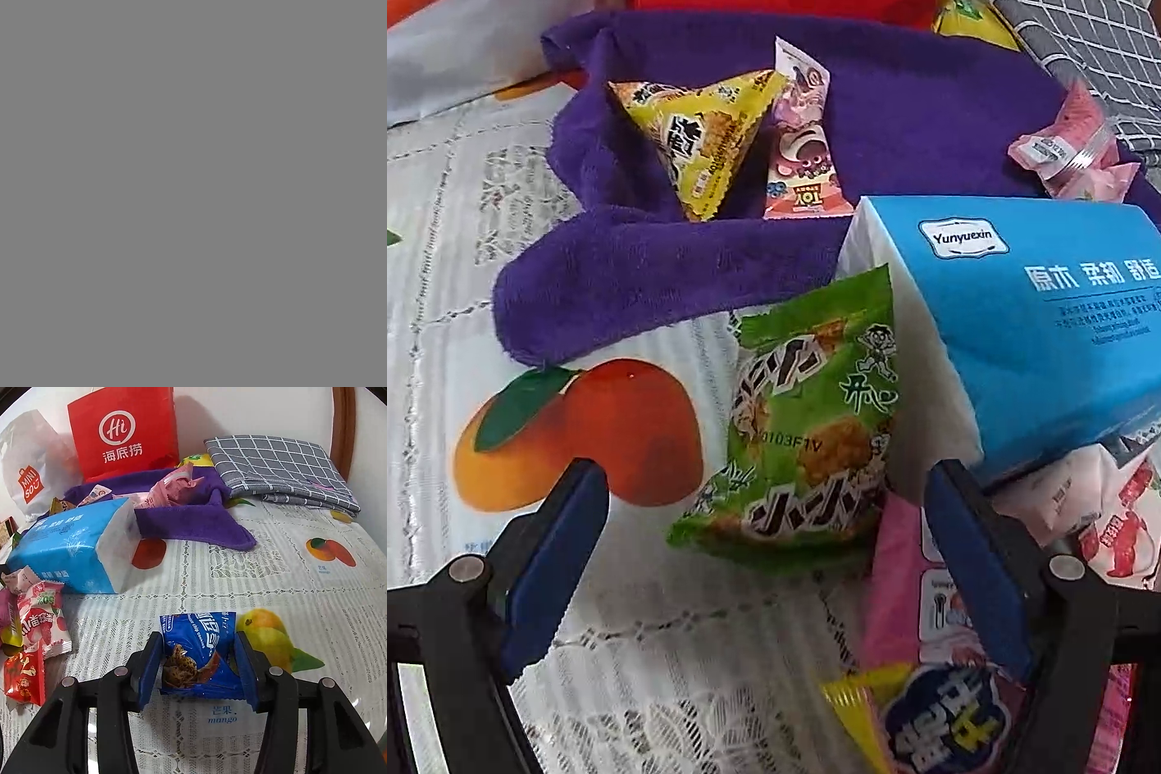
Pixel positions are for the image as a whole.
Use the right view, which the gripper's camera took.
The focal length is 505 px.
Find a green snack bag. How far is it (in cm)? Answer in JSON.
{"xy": [818, 428], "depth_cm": 11.5}
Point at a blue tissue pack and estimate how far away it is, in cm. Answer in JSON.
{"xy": [1039, 338], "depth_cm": 12.2}
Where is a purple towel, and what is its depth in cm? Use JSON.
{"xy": [629, 273], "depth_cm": 15.3}
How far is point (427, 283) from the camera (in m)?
0.17
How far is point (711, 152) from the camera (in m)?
0.18
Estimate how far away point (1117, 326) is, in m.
0.13
